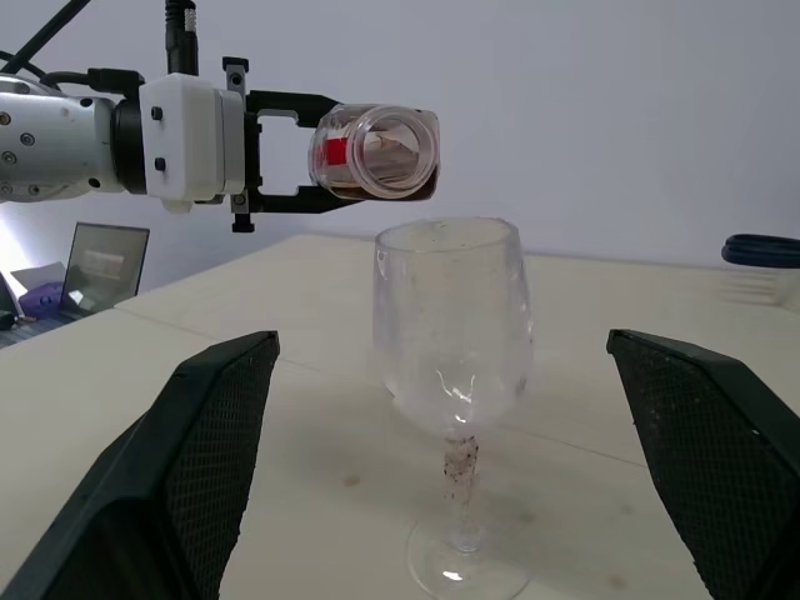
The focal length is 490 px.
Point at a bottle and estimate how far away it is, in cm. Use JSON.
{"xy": [373, 150], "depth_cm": 22.2}
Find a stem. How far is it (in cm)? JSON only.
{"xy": [463, 450], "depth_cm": 23.6}
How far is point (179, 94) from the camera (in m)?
0.21
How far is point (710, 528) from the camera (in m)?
0.07
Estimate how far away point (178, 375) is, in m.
0.07
